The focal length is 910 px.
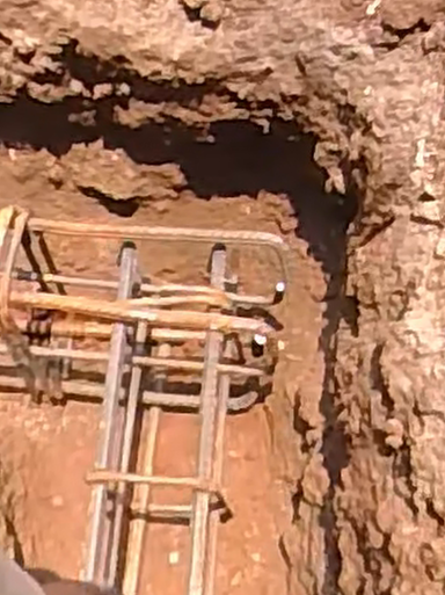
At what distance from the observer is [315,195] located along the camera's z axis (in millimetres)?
1005

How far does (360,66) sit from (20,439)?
1.711ft

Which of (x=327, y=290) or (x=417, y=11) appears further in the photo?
(x=327, y=290)

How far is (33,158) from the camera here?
102.0cm

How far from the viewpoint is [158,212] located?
1.026 meters

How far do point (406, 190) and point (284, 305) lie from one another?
348mm

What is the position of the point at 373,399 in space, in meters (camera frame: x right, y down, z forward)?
(0.110, 0.074, 0.661)

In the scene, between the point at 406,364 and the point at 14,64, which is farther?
the point at 14,64

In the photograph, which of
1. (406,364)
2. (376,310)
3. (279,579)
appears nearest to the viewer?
(406,364)

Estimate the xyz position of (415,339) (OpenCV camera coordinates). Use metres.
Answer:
(0.132, 0.028, 0.618)

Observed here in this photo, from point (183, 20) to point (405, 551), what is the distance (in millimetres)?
500

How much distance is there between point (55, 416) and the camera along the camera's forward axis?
1.036m

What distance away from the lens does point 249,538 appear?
96.6 centimetres

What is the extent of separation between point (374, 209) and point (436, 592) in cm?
31.0

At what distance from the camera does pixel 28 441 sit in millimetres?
992

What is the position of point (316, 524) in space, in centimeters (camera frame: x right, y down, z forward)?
(8.8, 20.9, 84.8)

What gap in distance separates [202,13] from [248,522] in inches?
20.63

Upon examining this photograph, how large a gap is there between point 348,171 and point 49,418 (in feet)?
1.479

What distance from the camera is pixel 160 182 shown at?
1001 millimetres

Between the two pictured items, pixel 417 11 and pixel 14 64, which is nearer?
pixel 417 11

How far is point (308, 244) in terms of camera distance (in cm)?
101.3

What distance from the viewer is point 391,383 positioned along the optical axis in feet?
2.049

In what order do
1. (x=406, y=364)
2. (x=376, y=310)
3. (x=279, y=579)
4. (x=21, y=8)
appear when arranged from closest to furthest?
(x=406, y=364) → (x=376, y=310) → (x=21, y=8) → (x=279, y=579)
